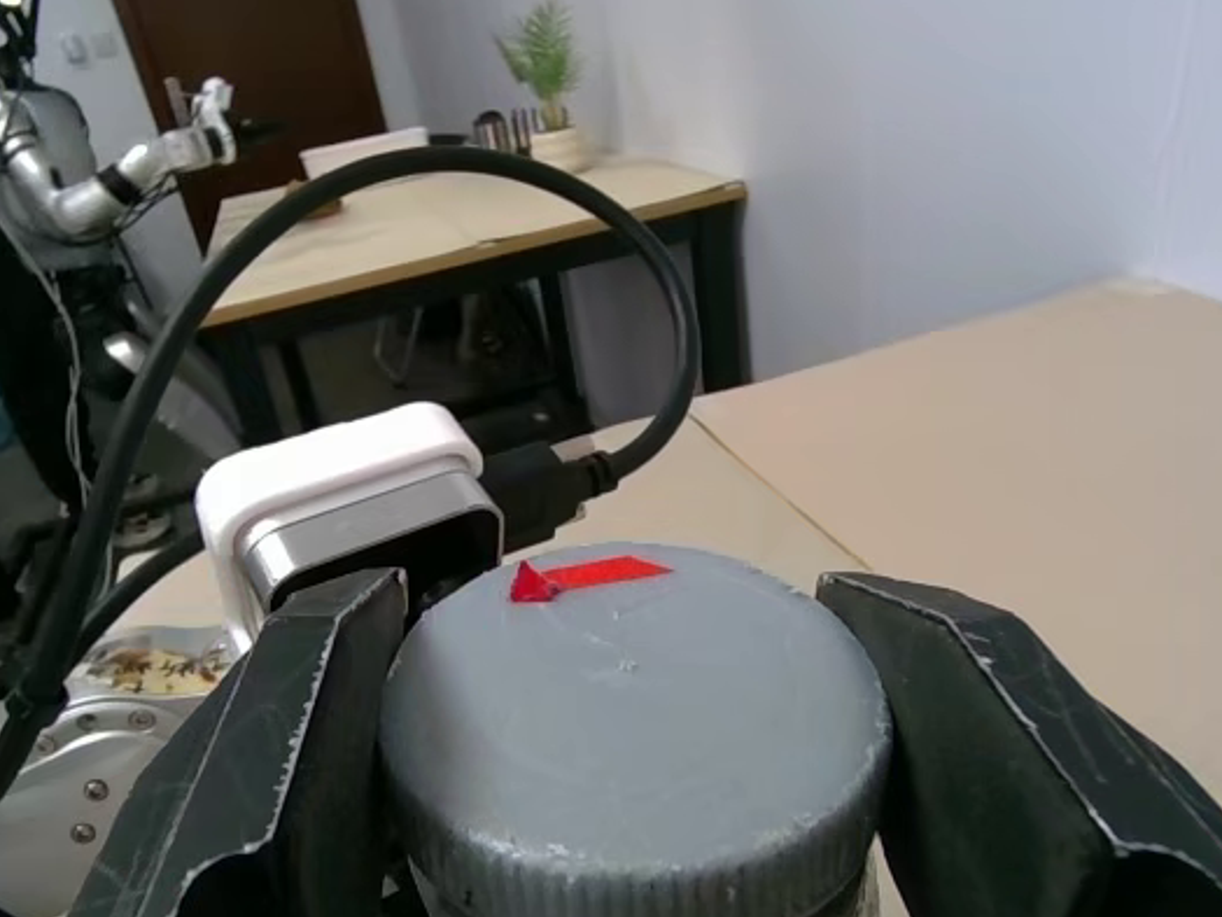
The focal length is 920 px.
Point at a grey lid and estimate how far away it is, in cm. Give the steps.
Location: (642, 764)
Endpoints: (385, 751), (889, 740)
Apparent size = √((889 − 385)² + (751 − 740)²) = 504 px
True size ≈ 4.4 cm
Depth = focal length × true size / apparent size = 920 × 4.4 / 504 = 8.0 cm
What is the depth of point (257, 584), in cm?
14.0
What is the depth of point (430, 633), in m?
0.097
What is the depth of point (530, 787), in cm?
7.6
